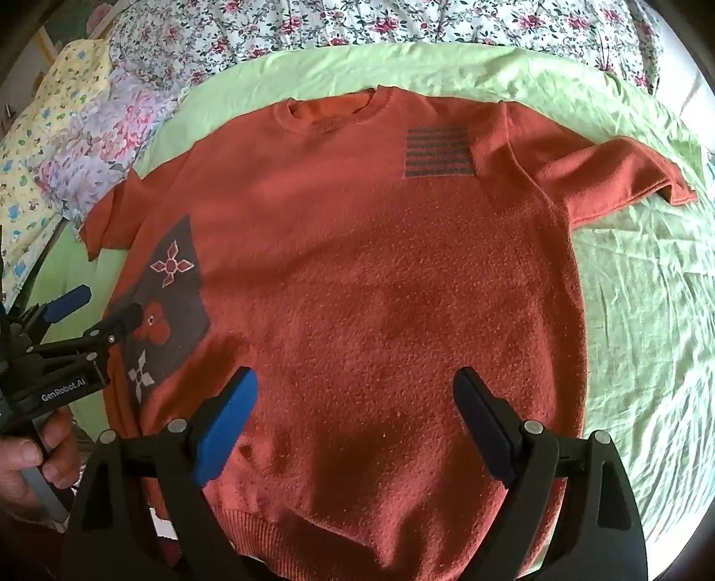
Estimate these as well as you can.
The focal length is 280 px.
1. Of the surface at [424, 385] and the surface at [253, 234], which lies nearer to the camera? Tell me briefly.
Looks like the surface at [424, 385].
2. Work out how far the surface at [300, 408] is from the camera's viewpoint. Tell me briefly.
Estimated at 16.6 cm.
3. Which is closer to the camera if you compare the surface at [166, 408] and the surface at [213, 218]? Answer in a sentence.
The surface at [166, 408] is in front.
4. From the camera, how far is the surface at [158, 171]? Tell me briefly.
About 33.1 cm.
5. Is the surface at [299, 162] more distant from the camera than 12 cm?
yes
